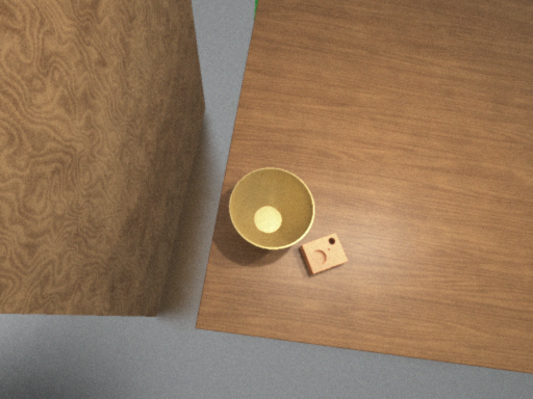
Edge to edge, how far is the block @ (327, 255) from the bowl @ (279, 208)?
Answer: 0.03m
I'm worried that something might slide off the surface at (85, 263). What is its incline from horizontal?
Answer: 90°
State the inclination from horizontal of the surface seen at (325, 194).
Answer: 0°
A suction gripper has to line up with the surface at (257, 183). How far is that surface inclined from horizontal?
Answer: 62°
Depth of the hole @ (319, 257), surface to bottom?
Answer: 0.01m
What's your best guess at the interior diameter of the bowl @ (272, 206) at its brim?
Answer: 0.16m
